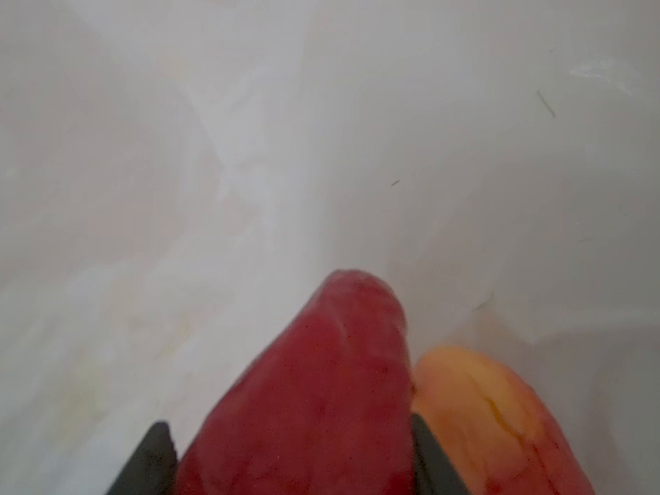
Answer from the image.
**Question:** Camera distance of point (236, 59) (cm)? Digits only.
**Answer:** 20.1

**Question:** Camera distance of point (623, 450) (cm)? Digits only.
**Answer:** 16.2

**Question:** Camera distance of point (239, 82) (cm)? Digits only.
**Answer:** 19.9

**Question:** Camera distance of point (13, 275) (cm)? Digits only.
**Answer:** 21.4

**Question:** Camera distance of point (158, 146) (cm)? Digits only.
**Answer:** 20.5

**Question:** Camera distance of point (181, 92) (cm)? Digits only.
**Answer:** 20.5

